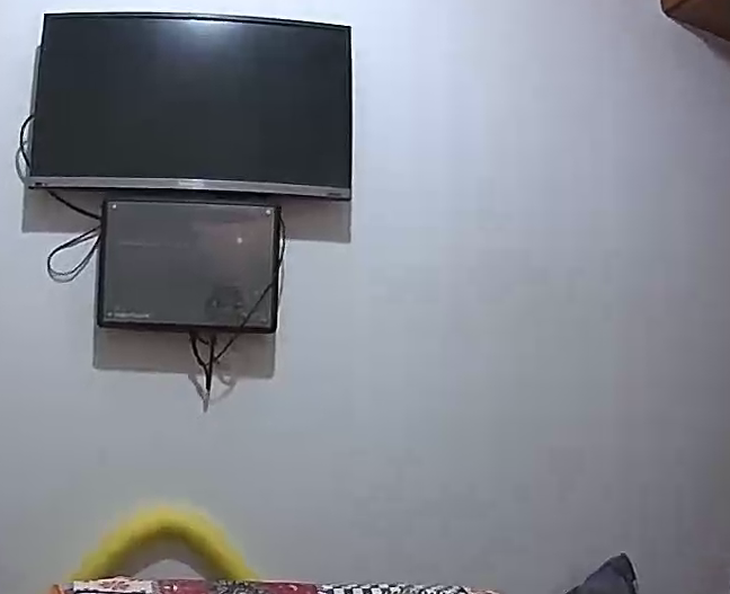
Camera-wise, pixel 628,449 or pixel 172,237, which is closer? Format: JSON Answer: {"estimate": "pixel 172,237"}
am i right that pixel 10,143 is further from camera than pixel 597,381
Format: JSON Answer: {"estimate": false}
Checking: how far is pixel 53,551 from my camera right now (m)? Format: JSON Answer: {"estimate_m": 1.40}
